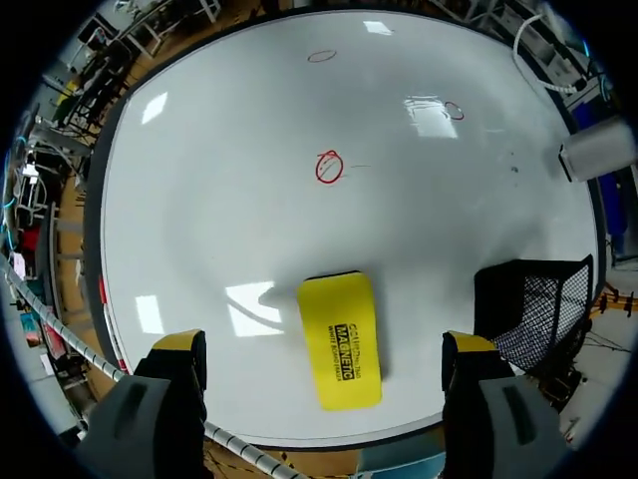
| nearer the camera, the spot at pixel [192, 356] or the spot at pixel [440, 325] | spot at pixel [192, 356] |
| camera depth of the spot at pixel [301, 125] (m) | 0.168 |
| the spot at pixel [292, 347] depth from viewpoint (m) | 0.159 |
| 3D dist the spot at pixel [301, 125] to the spot at pixel [407, 343] (m) | 0.213 |
